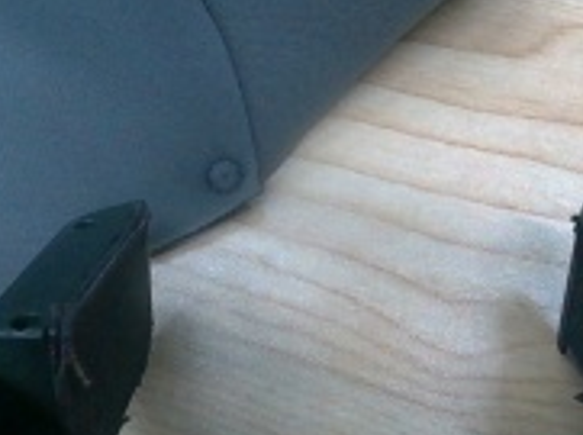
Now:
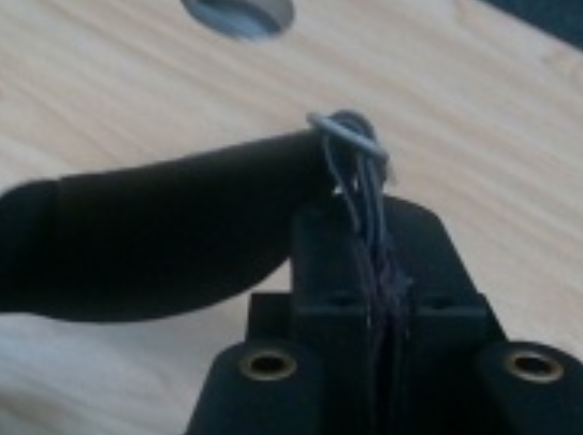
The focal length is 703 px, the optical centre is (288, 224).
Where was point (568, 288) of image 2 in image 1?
out of view
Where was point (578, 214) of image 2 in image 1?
out of view
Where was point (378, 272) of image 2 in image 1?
on the gripper
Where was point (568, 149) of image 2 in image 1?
out of view
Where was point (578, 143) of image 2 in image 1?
out of view
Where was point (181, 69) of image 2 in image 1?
out of view
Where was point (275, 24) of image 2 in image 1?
out of view
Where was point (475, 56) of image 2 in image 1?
out of view
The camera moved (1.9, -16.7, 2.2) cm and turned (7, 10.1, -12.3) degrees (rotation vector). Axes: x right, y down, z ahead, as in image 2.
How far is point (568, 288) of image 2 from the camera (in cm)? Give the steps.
Match in image 1: out of view, so can't triangulate
Estimated depth ≈ 25.1 cm
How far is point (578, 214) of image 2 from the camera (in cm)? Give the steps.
Match in image 1: out of view, so can't triangulate
Estimated depth ≈ 27.6 cm
